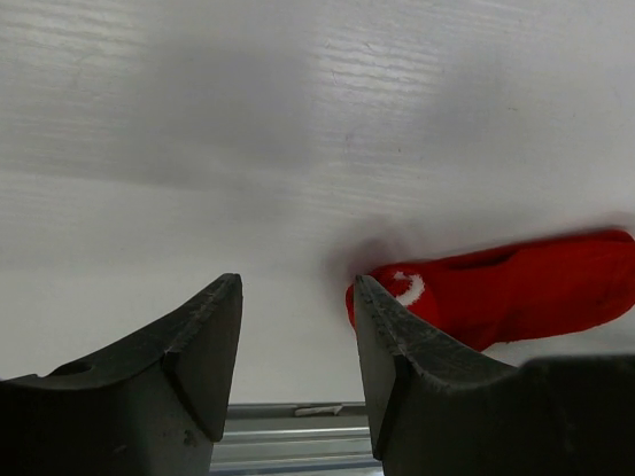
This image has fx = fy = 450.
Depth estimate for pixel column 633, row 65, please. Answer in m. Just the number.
0.165
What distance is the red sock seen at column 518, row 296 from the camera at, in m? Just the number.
0.235
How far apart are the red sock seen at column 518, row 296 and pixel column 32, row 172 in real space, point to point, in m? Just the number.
0.227
